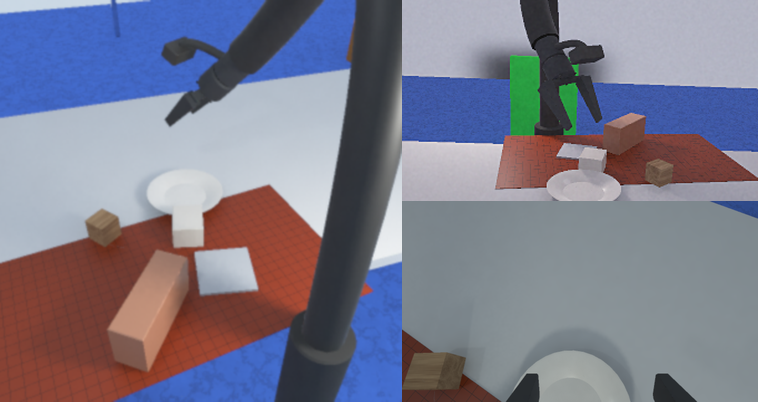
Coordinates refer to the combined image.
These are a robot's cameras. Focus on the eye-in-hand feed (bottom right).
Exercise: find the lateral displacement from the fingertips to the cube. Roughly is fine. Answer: Left 0.18 meters.
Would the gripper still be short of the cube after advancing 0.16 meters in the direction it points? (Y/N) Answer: N.
